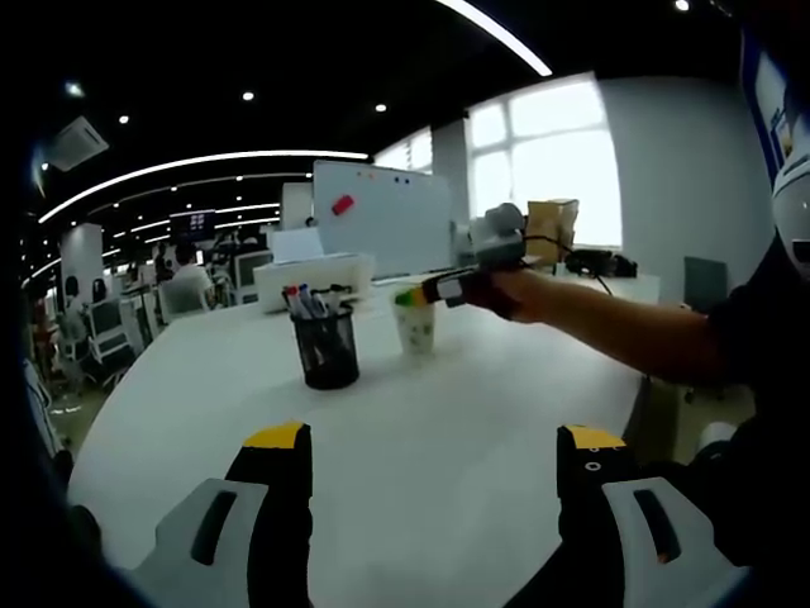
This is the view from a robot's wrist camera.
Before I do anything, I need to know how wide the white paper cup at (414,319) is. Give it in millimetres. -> Close to 54mm.
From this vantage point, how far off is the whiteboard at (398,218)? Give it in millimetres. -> About 1402mm.
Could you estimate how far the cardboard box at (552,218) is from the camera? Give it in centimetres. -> I'd say 146.7cm.
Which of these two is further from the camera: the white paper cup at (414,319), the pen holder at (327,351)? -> The white paper cup is the farther one.
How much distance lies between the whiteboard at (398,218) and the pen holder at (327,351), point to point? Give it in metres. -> My estimate is 1.211m.
